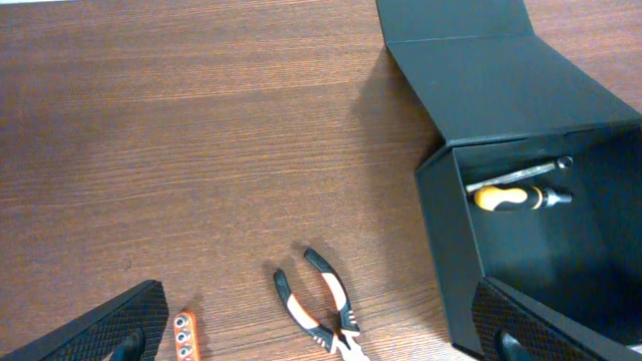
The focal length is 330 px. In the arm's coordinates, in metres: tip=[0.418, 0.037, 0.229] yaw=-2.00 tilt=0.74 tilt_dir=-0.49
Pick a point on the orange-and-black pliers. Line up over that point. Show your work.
Orange-and-black pliers: pixel (333, 340)
Where the gripper would land: (306, 280)
Gap right in the picture ~ 0.026 m
Gap up in the picture ~ -0.052 m
Picture right, in the arm's axes = (cos(yaw), sin(yaw)) = (cos(-2.00), sin(-2.00)) = (-0.416, -0.909)
Picture up, in the arm's axes = (-sin(yaw), cos(yaw)) = (0.909, -0.416)
Move = gap right * picture right + gap up * picture up = 0.026 * (-0.416, -0.909) + (-0.052) * (0.909, -0.416) = (-0.058, -0.002) m
Target = tip + move = (0.418, 0.037) + (-0.058, -0.002) = (0.360, 0.035) m
Length of the move = sqrt((-0.058)**2 + (-0.002)**2) = 0.058 m
Lined up before moving (within 0.02 m)? 0.058 >= 0.02, so no
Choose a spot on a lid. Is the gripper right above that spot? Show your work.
Lid: pixel (503, 90)
Where the gripper would land: (306, 280)
Gap right in the picture ~ 0.202 m
Gap up in the picture ~ 0.194 m
Picture right, in the arm's axes = (cos(yaw), sin(yaw)) = (cos(-2.00), sin(-2.00)) = (-0.416, -0.909)
Picture up, in the arm's axes = (-sin(yaw), cos(yaw)) = (0.909, -0.416)
Move = gap right * picture right + gap up * picture up = 0.202 * (-0.416, -0.909) + 0.194 * (0.909, -0.416) = (0.092, -0.264) m
Target = tip + move = (0.418, 0.037) + (0.092, -0.264) = (0.510, -0.227) m
Length of the move = sqrt(0.092**2 + (-0.264)**2) = 0.280 m
Lined up (within 0.02 m)? 0.280 >= 0.02, so no
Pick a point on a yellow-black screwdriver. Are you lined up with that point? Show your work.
Yellow-black screwdriver: pixel (498, 199)
Where the gripper would land: (306, 280)
Gap right in the picture ~ 0.193 m
Gap up in the picture ~ 0.082 m
Picture right, in the arm's axes = (cos(yaw), sin(yaw)) = (cos(-2.00), sin(-2.00)) = (-0.416, -0.909)
Picture up, in the arm's axes = (-sin(yaw), cos(yaw)) = (0.909, -0.416)
Move = gap right * picture right + gap up * picture up = 0.193 * (-0.416, -0.909) + 0.082 * (0.909, -0.416) = (-0.006, -0.210) m
Target = tip + move = (0.418, 0.037) + (-0.006, -0.210) = (0.412, -0.173) m
Length of the move = sqrt((-0.006)**2 + (-0.210)**2) = 0.210 m
Lined up (within 0.02 m)? 0.210 >= 0.02, so no
